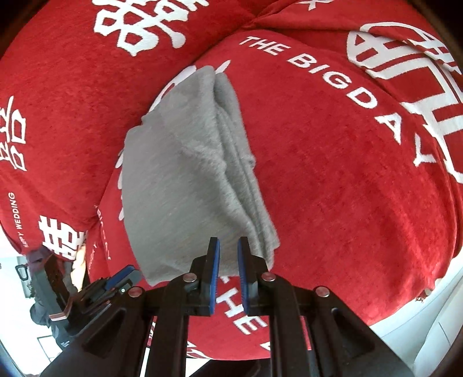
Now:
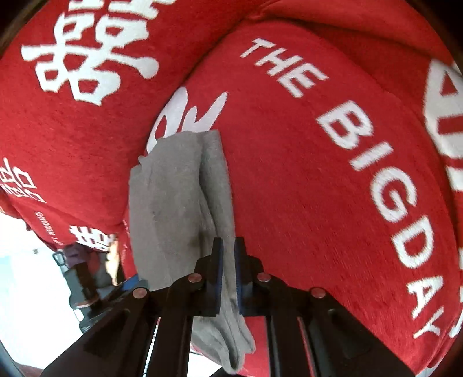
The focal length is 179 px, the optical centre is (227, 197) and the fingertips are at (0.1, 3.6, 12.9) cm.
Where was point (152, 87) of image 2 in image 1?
[175, 55]
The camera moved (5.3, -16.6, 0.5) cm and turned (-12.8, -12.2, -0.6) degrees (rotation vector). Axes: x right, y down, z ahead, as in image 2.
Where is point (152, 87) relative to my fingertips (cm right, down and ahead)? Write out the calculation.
Match in image 1: (175, 55)
Lens distortion: too large to triangulate
Depth ≈ 19.4 cm
Right of the camera ≈ -10.2 cm
Down from the camera ≈ -15.0 cm
Offset = (right, down, depth) - fingertips = (-10.2, -15.0, 19.4) - (0.1, 3.6, 12.9) = (-10.3, -18.6, 6.5) cm
Would closing now pinch that exact spot? no
